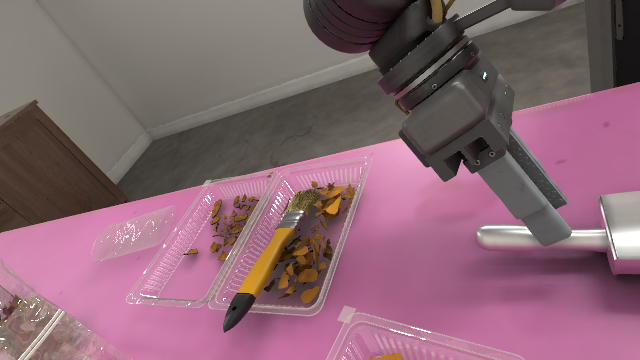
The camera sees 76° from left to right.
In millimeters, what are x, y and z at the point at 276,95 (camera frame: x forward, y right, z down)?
(2813, -300, -583)

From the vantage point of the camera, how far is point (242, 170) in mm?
2294

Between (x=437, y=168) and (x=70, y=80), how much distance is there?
10.638ft

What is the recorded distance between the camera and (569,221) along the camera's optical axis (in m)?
0.336

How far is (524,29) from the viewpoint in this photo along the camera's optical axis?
2081 mm

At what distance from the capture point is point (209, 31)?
102.75 inches

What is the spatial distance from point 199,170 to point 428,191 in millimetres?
2285

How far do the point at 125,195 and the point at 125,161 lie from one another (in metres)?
0.683

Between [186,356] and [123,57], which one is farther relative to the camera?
[123,57]

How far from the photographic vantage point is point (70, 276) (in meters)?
0.646

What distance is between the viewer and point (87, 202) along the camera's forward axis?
2316 mm

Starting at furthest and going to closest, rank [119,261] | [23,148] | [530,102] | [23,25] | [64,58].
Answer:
[64,58] → [23,25] → [23,148] → [530,102] → [119,261]

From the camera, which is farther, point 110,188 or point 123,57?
point 123,57

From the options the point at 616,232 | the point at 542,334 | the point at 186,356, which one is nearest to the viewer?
the point at 542,334

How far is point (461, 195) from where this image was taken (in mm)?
409

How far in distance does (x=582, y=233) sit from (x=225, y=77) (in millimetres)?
2770

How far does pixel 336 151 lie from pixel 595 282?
68.19 inches

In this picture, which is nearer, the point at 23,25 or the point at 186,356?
the point at 186,356

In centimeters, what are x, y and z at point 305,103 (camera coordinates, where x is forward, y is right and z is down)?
(259.3, -9.2, -48.7)

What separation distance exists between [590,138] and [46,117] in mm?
2515

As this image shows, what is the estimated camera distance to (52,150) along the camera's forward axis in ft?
7.205

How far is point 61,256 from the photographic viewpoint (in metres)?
0.716

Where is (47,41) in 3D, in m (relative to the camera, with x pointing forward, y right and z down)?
(2.758, -1.844, -0.937)
